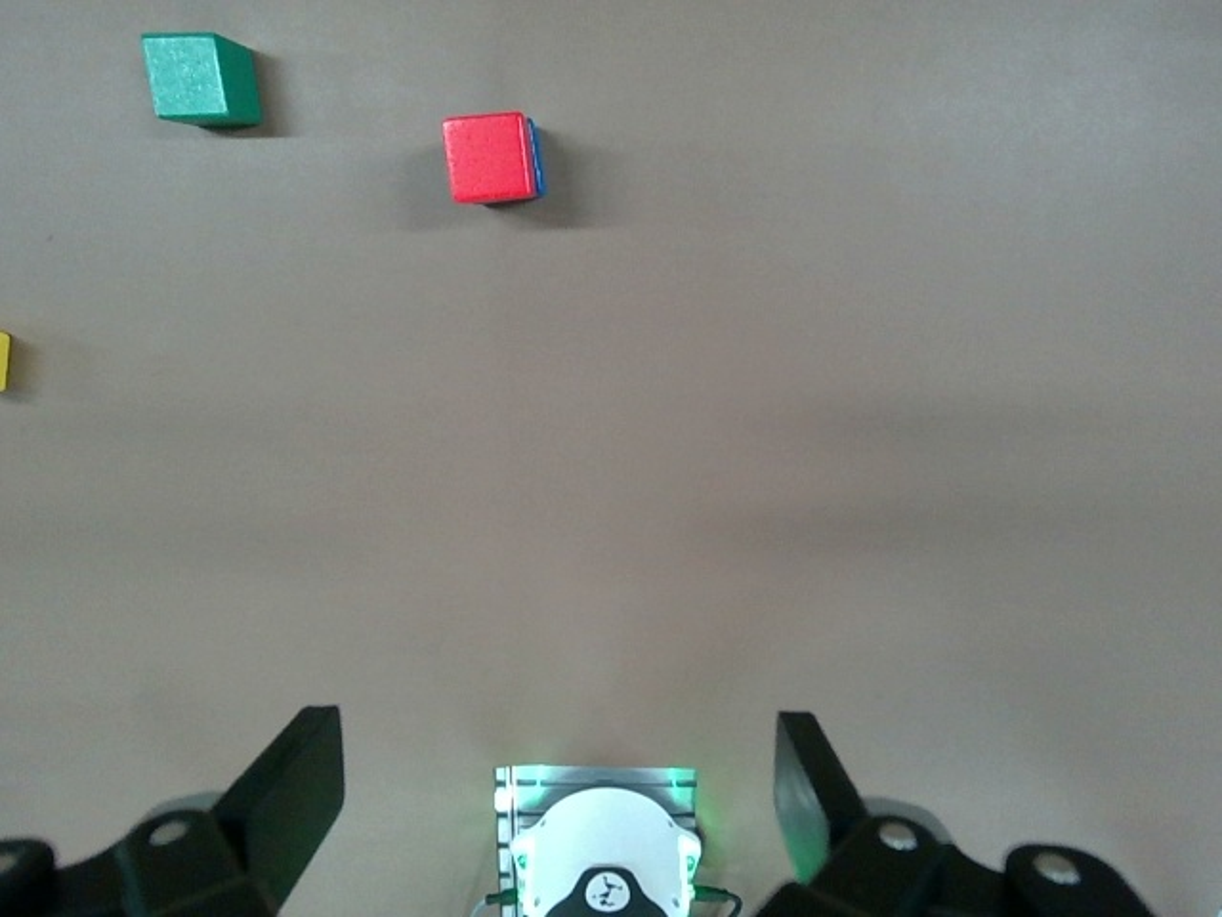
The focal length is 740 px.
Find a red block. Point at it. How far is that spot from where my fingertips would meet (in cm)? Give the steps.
Where the fingertips would meet: at (567, 730), depth ~ 16.4 cm
Red block: at (489, 148), depth ~ 47.1 cm
Forward = object depth - fingertip depth = 47.1 - 16.4 = 30.7 cm
Right of the fingertips ~ -7.0 cm
Down from the fingertips ~ -26.0 cm
Distance = sqrt(forward**2 + right**2 + down**2) = sqrt(30.7**2 + (-7.0)**2 + (-26.0)**2) = 40.8 cm
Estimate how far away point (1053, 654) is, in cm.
67.7
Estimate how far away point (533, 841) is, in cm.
69.7
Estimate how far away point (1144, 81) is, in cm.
52.7
